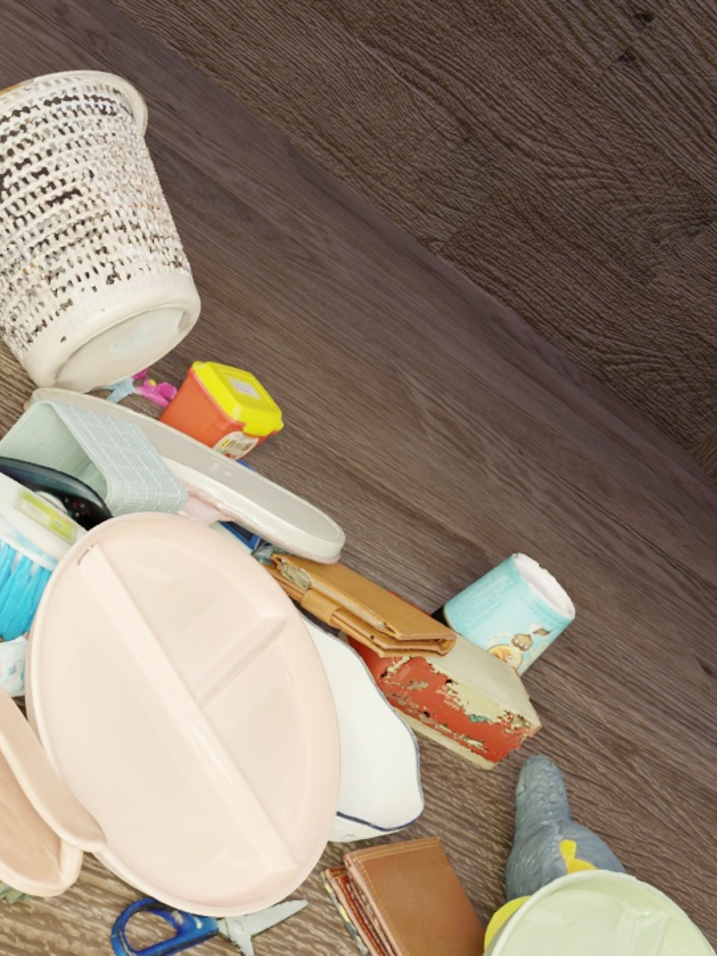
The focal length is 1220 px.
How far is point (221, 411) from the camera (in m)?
1.059
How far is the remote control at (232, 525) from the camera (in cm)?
105.7
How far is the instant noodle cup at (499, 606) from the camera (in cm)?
113.0
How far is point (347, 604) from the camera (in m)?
0.926
